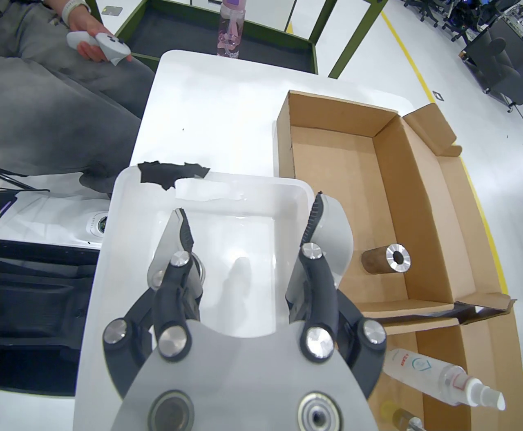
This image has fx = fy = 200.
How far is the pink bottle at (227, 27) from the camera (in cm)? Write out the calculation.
Physical size ≈ 7.4 cm
Edges: (218, 27), (242, 29)
Size in pixels = √((242 − 218)² + (29 − 27)²) = 24 px
Depth = focal length × physical size ÷ size in pixels = 200 × 7.4 ÷ 24 = 61.7 cm
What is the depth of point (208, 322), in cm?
23.7
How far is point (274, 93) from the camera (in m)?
0.384
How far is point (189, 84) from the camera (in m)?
0.356
